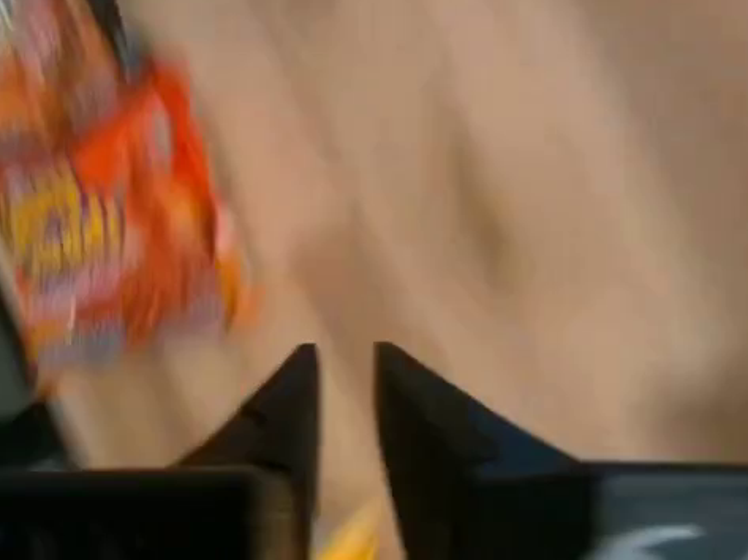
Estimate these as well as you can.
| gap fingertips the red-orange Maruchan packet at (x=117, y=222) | 143 millimeters |
